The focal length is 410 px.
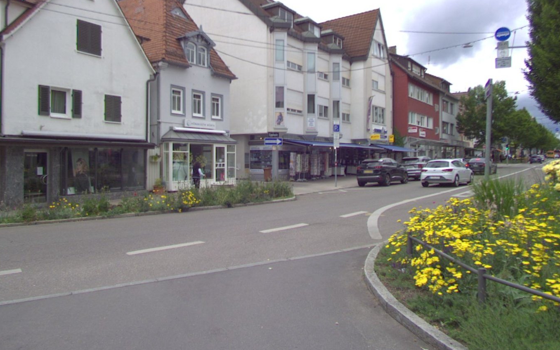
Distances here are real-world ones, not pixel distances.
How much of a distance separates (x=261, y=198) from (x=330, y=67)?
20.0m

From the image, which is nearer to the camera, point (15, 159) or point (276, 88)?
point (15, 159)

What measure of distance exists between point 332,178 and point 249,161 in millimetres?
6570

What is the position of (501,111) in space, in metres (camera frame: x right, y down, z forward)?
(27.00, -7.70, 52.46)

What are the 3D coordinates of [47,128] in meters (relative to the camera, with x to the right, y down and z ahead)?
(-9.08, -1.76, 15.39)

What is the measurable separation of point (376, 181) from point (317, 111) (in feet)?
31.8

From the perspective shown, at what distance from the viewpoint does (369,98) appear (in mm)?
36207

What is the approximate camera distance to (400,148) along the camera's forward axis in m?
41.5

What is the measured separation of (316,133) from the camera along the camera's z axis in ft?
99.2

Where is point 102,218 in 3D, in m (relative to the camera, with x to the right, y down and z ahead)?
(-5.48, 1.33, 12.44)

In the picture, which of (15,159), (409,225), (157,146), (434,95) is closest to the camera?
(409,225)

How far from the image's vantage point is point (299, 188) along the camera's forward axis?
2371 centimetres

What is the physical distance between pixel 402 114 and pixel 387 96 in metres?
2.91

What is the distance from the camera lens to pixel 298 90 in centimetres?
2950

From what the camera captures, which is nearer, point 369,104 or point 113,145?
point 113,145

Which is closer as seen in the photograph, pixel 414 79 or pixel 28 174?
pixel 28 174

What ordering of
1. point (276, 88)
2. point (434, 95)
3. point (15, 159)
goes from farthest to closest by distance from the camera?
point (434, 95) > point (276, 88) > point (15, 159)

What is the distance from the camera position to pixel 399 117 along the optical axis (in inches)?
1672

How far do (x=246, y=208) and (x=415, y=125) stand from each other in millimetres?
34827

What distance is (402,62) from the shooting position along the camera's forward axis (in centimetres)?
4407

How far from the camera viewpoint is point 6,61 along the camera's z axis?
45.9 ft

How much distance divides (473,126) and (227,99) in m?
40.1

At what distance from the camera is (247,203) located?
15619 mm
